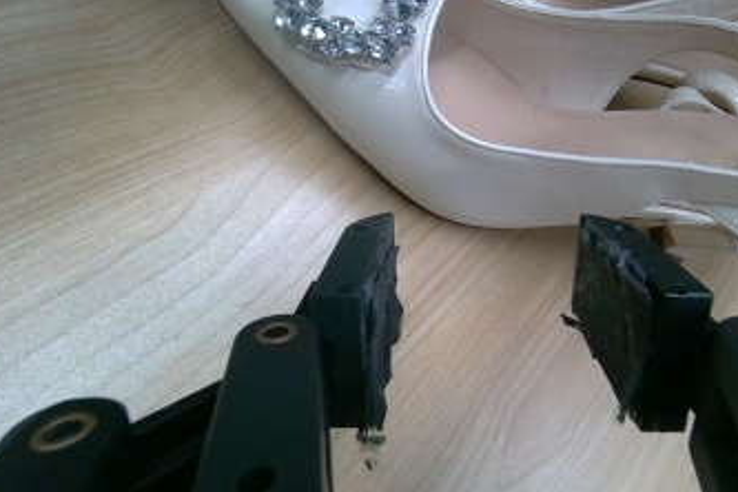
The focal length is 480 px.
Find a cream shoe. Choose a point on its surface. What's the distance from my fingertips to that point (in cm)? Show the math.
Where the fingertips would meet: pixel (482, 273), depth ≈ 11.2 cm
Cream shoe: pixel (479, 120), depth ≈ 17.5 cm
Forward = object depth − fingertip depth = 17.5 − 11.2 = 6.3 cm
Right of the fingertips ≈ 0.5 cm
Down from the fingertips ≈ -5.2 cm
Straight-line distance = √(forward² + right² + down²) = √(6.3² + 0.5² + (-5.2)²) = 8.2 cm
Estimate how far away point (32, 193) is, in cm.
12.7
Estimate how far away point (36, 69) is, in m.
0.139
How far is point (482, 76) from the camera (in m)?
0.181
